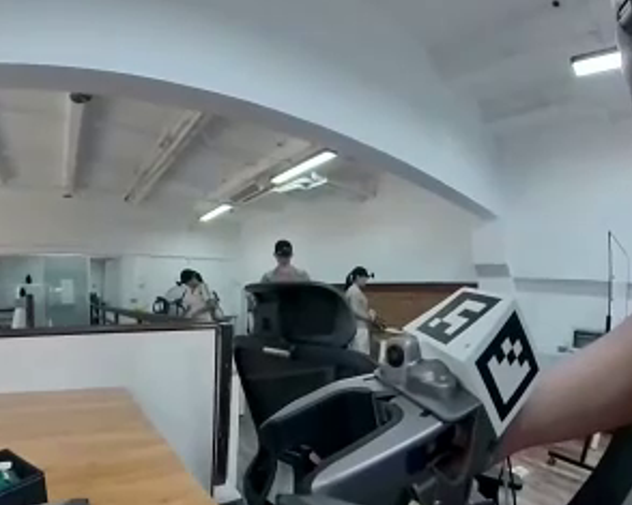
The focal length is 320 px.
Which of these is closer to the viewer: point (125,353) or point (349,243)? Point (125,353), by the look of it.
Give me the depth of point (394,71). Somewhere near 288 centimetres.
Any idea how far point (349,243) is from point (218,179)? My estimate is 253 centimetres.
which one closer to camera, point (218,179) or point (115,162)? point (115,162)
